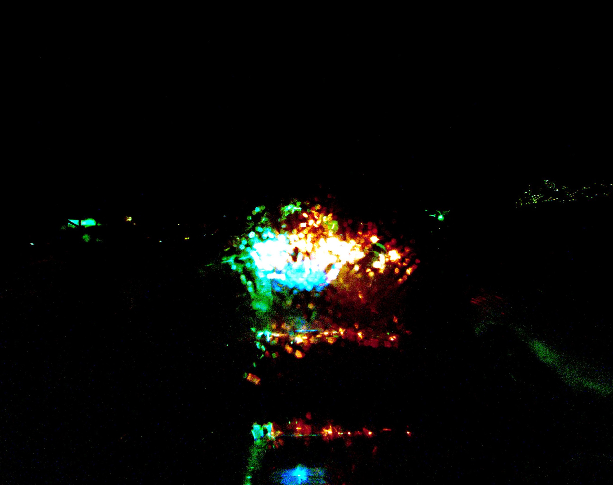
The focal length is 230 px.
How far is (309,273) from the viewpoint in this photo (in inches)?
244

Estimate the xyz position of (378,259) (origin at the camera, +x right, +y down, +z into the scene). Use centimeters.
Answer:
(300, 80, 1024)

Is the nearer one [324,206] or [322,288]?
[322,288]

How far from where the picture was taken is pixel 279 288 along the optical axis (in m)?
6.22

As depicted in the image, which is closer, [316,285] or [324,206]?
[316,285]

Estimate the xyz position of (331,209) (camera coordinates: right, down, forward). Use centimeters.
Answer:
(462, -686, 5018)

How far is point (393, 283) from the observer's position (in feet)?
27.1

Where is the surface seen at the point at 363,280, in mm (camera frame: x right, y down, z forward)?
(2195, 1636, 9604)

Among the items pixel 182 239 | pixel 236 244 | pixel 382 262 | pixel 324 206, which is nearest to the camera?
pixel 382 262

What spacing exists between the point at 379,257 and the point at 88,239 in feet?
31.8

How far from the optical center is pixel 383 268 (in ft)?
33.7

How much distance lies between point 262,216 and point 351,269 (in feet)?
23.7

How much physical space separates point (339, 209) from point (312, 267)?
4481 centimetres

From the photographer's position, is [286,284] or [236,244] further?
[236,244]

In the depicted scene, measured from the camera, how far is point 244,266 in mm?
15666

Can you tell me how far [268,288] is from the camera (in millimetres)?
6196

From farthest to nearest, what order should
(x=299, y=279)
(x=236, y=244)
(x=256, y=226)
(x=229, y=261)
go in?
(x=236, y=244) > (x=229, y=261) > (x=256, y=226) > (x=299, y=279)

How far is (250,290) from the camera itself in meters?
7.49

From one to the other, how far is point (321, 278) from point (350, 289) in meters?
1.73

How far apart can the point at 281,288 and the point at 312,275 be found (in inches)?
35.8

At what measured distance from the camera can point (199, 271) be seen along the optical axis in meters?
12.7

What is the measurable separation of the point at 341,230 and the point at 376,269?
120ft

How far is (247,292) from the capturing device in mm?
7144
